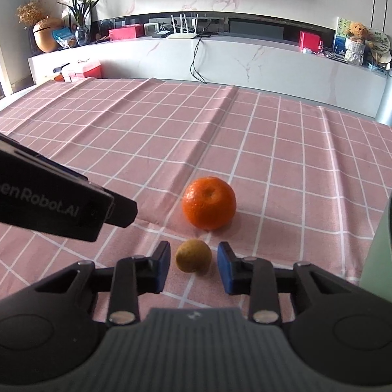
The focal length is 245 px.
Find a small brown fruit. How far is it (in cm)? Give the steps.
Position in the image: (193, 256)
Edge pixels: (192, 272), (195, 238)
Span in the image = sqrt((195 - 192)^2 + (272 - 238)^2) = 34 px
Actual span ≈ 2.4 cm
Distance from the camera = focal length * actual span / span in the image = 245 * 2.4 / 34 = 17.3 cm
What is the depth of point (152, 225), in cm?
20.4
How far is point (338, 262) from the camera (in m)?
0.169
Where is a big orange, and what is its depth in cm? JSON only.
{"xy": [209, 202], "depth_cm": 18.1}
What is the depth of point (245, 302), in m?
0.153
